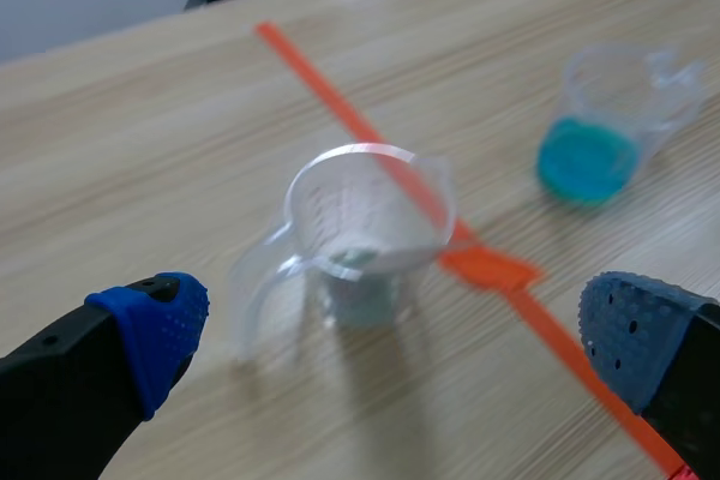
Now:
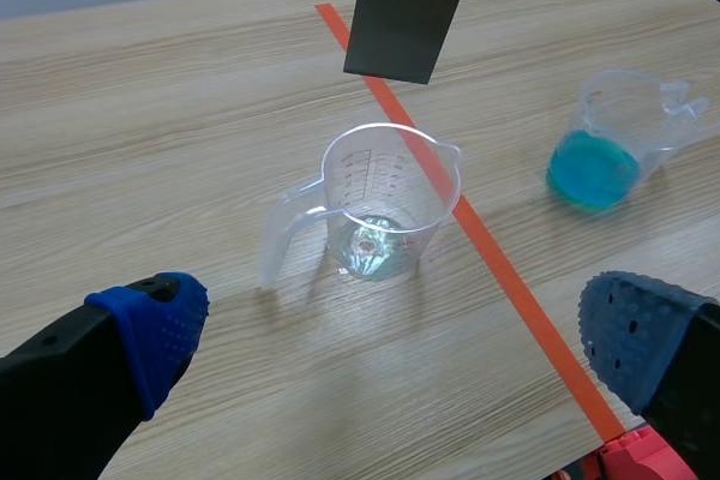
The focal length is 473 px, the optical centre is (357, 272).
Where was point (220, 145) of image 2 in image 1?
[168, 196]
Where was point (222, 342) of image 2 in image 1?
[201, 434]
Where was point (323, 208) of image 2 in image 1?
[295, 258]
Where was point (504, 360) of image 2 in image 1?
[533, 396]
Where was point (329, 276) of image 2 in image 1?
[316, 331]
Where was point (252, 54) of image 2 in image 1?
[191, 88]
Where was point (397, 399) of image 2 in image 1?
[419, 467]
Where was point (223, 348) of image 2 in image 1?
[203, 441]
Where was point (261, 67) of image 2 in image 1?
[203, 101]
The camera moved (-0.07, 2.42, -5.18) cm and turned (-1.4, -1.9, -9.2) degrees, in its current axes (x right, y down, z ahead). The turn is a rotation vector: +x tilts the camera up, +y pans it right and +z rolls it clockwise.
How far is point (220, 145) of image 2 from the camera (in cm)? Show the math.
Same point in image 1: (168, 196)
Lens distortion: small
With the camera's turn undone = (168, 196) rotated by (1.4, 1.9, 9.2) degrees = (200, 157)
Disparity in x = 200 - 220 = -20 px
Pixels from centre = 200 - 357 = -157 px
Depth = (focal length × move right - pixels from centre × move ahead) / disparity = (473 × (-0.07) - (-157) × (-5.18)) / (-20) = (-33.11 - 813.26) / (-20) = -846.37 / (-20) = 42.3 cm
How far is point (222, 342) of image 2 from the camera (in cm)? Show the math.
Same point in image 1: (201, 434)
Lens distortion: small
With the camera's turn undone = (201, 434) rotated by (1.4, 1.9, 9.2) degrees = (197, 394)
Disparity in y = 394 - 342 = 52 px
Pixels from centre = 394 - 272 = 122 px
Depth = (focal length × move down - pixels from centre × move ahead) / disparity = (473 × 2.42 - 122 × (-5.18)) / 52 = (1144.66 - (-631.96)) / 52 = 1776.62 / 52 = 34.2 cm
